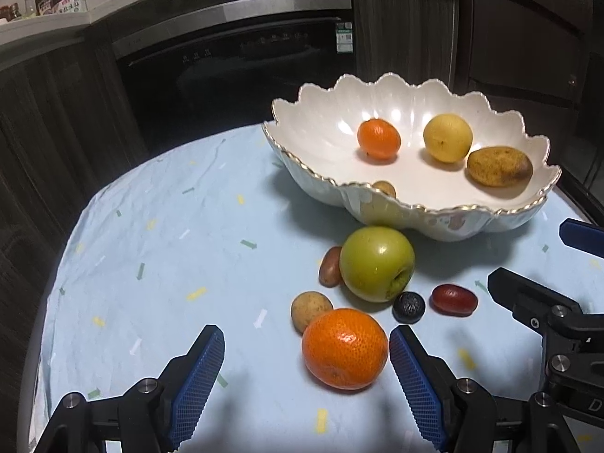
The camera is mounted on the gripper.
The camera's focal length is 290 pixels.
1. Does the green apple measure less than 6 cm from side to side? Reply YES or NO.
YES
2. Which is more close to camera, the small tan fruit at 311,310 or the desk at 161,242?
the small tan fruit
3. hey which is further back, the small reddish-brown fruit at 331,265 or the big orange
the small reddish-brown fruit
